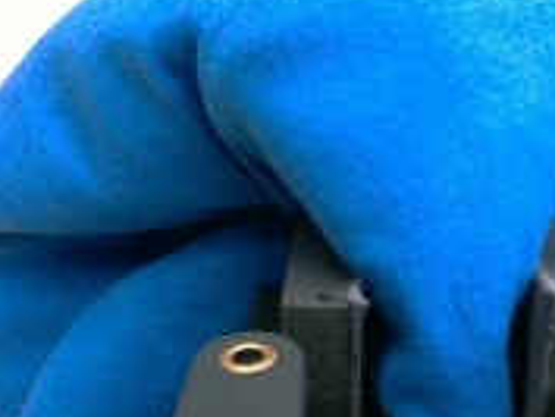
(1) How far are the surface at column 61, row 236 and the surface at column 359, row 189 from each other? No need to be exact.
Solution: 5cm
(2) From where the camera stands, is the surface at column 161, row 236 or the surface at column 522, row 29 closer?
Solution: the surface at column 522, row 29
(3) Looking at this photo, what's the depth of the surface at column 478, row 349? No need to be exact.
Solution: 8cm
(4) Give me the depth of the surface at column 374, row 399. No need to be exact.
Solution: 8cm
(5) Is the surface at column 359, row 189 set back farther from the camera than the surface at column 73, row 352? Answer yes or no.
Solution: no
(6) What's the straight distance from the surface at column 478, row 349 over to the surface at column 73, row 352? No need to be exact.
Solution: 6cm
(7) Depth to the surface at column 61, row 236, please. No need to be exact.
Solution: 11cm
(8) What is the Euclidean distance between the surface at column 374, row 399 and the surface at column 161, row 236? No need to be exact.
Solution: 4cm
